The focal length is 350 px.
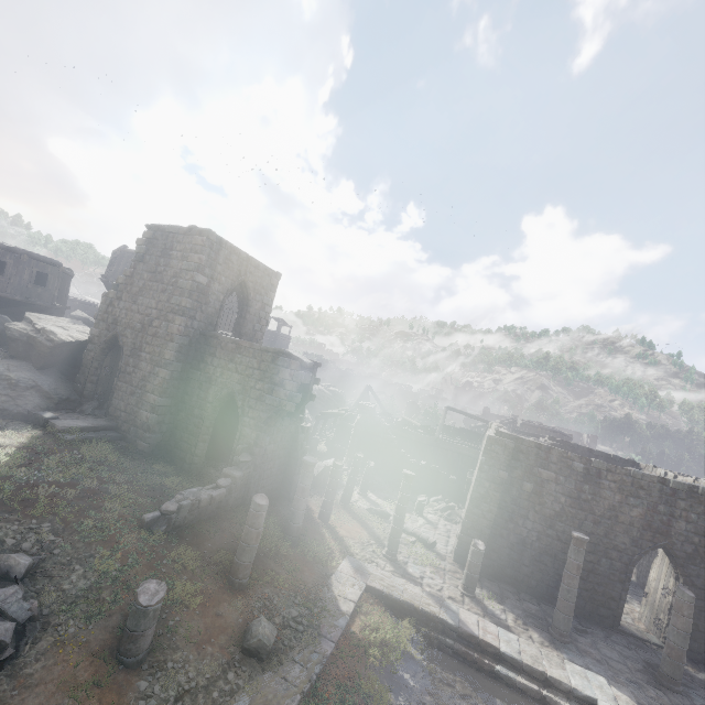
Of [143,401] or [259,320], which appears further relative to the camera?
[259,320]

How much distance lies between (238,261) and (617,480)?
20.9 meters

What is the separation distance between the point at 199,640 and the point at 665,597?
62.0 ft

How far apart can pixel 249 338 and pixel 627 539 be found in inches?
817

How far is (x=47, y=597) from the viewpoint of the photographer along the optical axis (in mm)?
7820

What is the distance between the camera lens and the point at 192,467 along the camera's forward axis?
15797 mm

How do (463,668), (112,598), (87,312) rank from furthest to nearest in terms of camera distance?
1. (87,312)
2. (463,668)
3. (112,598)

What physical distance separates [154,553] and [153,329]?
10.1 meters

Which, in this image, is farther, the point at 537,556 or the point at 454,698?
the point at 537,556

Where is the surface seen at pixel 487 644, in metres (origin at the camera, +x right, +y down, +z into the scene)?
(4.45, 9.65, 11.63)

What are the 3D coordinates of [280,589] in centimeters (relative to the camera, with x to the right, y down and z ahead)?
(-231, 759, 1127)

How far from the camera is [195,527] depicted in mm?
11914

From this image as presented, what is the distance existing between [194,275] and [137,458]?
27.2 ft

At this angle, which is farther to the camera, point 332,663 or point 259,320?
point 259,320

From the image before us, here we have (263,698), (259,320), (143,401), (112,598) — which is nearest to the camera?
(263,698)

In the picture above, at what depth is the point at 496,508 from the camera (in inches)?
672

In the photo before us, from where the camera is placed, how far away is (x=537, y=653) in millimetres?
11742

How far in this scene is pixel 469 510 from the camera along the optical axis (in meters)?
17.5

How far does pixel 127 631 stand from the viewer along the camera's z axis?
739 cm

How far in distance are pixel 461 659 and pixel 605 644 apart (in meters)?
7.20

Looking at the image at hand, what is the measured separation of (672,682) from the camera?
1223cm

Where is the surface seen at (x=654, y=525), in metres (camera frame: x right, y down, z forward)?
(13.19, 7.57, 15.38)

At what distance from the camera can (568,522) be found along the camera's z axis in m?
16.4
